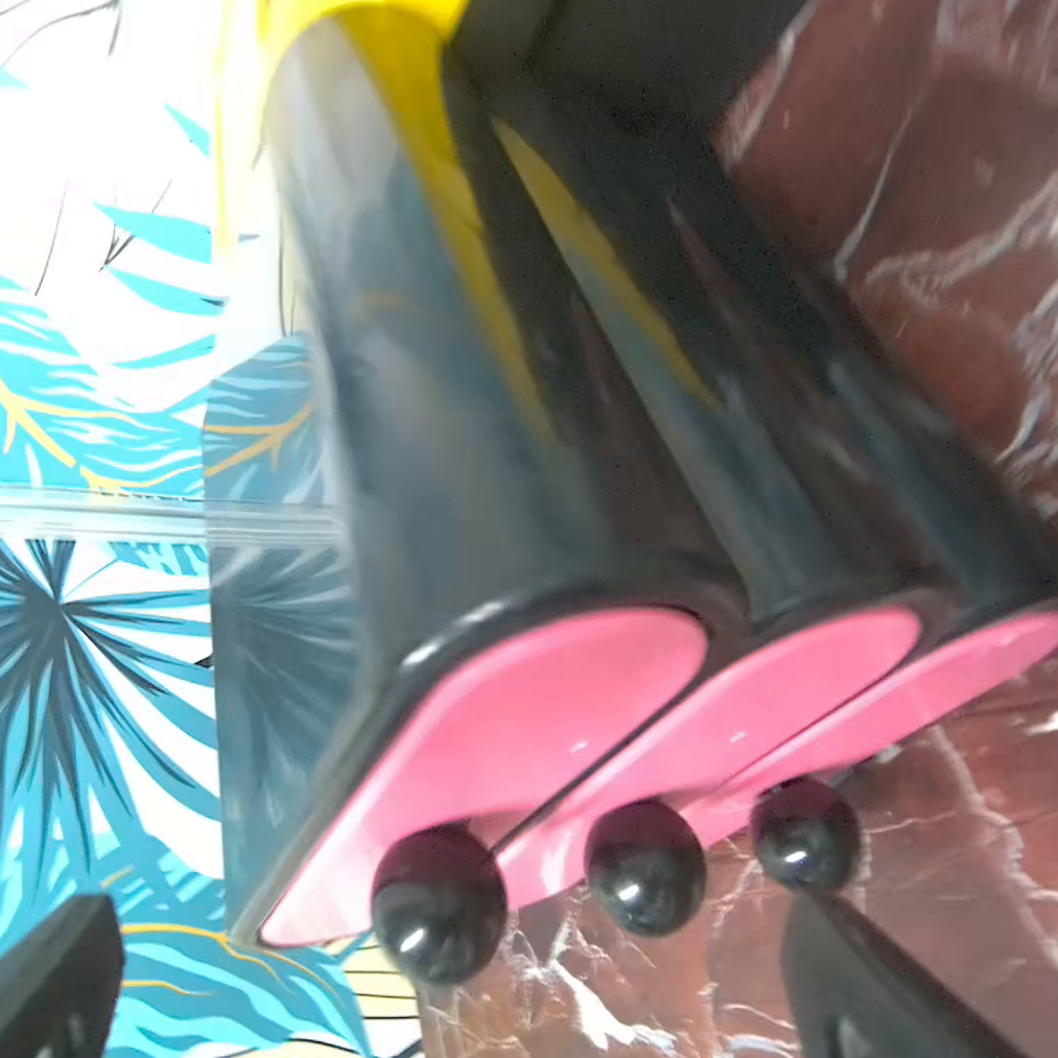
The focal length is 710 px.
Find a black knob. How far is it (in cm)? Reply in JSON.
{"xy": [642, 857], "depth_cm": 17.1}
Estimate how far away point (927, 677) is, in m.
0.167
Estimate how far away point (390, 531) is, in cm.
11.2
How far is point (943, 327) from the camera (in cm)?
21.2
